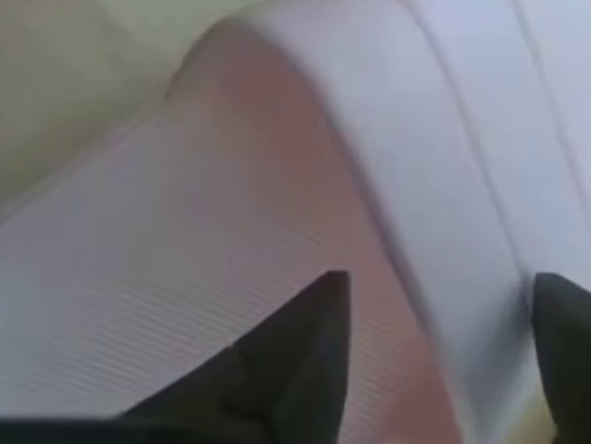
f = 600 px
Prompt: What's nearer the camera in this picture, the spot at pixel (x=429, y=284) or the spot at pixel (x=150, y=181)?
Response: the spot at pixel (x=429, y=284)

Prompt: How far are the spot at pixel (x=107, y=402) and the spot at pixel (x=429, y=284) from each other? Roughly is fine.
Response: ~7 cm

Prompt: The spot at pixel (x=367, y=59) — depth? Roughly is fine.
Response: ~10 cm

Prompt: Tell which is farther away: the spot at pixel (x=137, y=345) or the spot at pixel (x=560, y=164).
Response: the spot at pixel (x=137, y=345)

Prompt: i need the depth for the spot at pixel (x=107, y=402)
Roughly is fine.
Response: ~13 cm

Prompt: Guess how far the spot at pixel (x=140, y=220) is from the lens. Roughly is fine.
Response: ~13 cm

